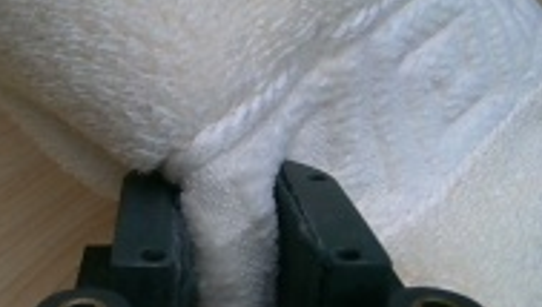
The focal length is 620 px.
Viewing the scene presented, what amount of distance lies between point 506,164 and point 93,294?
0.120 m

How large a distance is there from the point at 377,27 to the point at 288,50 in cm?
3.5

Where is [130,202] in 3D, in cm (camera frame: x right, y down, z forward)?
(-2.1, 0.7, 9.0)

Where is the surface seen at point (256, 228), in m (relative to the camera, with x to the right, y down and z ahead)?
(-0.003, 0.011, 0.096)

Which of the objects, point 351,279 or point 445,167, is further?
point 445,167

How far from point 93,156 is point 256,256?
38 millimetres

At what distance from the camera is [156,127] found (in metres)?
0.094

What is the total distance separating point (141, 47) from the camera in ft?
0.304

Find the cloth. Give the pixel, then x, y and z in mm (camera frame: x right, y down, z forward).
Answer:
[227,265], at (-7, 17, 93)

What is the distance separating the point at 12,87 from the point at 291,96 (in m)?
0.049

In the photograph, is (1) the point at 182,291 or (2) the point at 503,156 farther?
(2) the point at 503,156

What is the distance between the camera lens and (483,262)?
0.141 metres

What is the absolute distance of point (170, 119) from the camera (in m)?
0.094

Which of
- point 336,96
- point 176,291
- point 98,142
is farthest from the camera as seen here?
point 336,96

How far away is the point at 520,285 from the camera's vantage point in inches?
5.71

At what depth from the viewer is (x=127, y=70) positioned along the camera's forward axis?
0.301 ft

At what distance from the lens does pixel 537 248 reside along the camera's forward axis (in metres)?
0.154

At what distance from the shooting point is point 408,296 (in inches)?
2.99
